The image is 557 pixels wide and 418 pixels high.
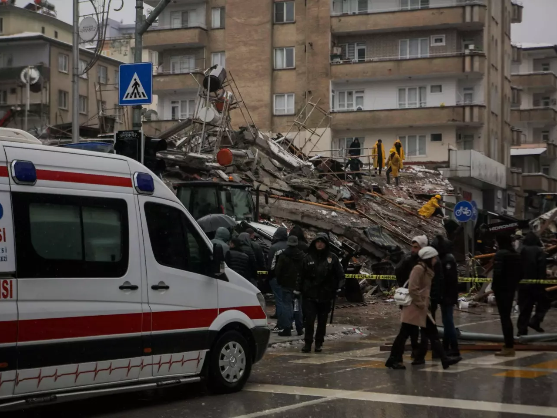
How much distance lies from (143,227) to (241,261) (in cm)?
566

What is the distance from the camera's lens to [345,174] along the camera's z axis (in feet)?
127

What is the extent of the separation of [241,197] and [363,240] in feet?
13.4

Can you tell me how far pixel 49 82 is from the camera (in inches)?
2264

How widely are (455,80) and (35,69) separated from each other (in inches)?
1075

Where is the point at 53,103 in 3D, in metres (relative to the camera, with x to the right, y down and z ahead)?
(-15.63, -7.31, 57.55)

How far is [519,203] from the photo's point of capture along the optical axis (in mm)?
59623

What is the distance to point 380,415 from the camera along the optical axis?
798 cm

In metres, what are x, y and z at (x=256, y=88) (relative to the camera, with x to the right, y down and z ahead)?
(-1.44, -7.76, 53.07)

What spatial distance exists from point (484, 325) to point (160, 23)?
143ft

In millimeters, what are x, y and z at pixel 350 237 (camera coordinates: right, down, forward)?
(2249, 871, 25625)

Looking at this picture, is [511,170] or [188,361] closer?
[188,361]

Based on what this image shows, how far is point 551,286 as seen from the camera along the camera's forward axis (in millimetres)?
21604

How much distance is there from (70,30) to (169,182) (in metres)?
36.0

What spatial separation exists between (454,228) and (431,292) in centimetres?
1825

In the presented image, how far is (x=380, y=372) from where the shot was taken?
10.9 meters

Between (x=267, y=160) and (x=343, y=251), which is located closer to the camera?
(x=343, y=251)

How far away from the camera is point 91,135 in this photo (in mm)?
43261

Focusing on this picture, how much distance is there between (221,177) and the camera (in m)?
29.9

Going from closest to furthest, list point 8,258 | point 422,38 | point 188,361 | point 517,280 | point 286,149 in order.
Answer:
point 8,258 < point 188,361 < point 517,280 < point 286,149 < point 422,38

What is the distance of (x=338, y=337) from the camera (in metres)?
15.6

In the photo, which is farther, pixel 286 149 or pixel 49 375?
pixel 286 149

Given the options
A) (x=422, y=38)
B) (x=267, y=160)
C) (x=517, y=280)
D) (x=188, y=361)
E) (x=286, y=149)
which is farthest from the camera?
(x=422, y=38)
